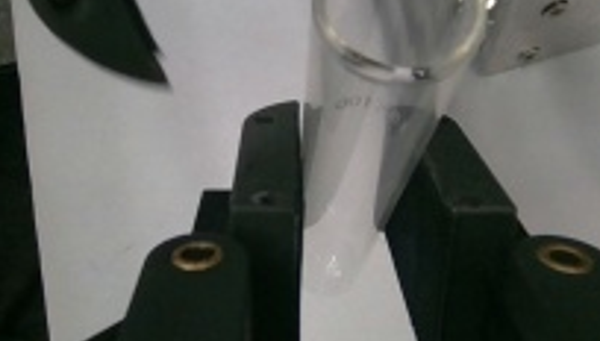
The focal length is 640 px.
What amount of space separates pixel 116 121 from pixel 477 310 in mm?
189

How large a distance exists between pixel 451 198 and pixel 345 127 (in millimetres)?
15

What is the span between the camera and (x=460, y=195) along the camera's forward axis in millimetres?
76

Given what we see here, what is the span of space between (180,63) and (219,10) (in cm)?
2.7

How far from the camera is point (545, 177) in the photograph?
0.724 feet

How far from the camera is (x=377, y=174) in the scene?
0.08m

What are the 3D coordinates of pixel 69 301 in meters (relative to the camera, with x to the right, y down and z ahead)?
(-0.080, 0.045, 0.222)

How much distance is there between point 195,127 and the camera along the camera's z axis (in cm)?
23.7

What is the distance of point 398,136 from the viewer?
72 mm

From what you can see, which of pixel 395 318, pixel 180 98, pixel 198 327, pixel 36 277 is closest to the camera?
pixel 198 327

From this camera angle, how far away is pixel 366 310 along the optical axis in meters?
0.21

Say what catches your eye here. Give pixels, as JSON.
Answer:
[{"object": "clear open-topped tube", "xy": [377, 89]}]

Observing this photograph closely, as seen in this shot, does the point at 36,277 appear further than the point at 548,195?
Yes

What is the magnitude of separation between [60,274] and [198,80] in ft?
0.28

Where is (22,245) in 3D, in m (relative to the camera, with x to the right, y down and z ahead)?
(-0.149, 0.040, 0.342)

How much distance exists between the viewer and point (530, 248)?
72mm

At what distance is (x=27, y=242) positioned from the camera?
0.34 metres

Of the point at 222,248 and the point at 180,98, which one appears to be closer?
the point at 222,248
